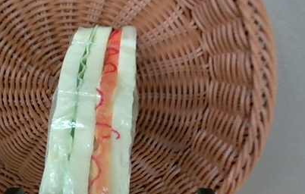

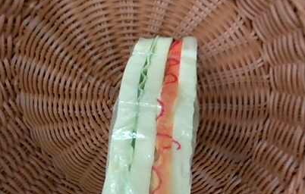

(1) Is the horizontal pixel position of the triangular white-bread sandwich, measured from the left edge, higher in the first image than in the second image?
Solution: no
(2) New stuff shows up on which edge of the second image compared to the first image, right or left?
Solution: left
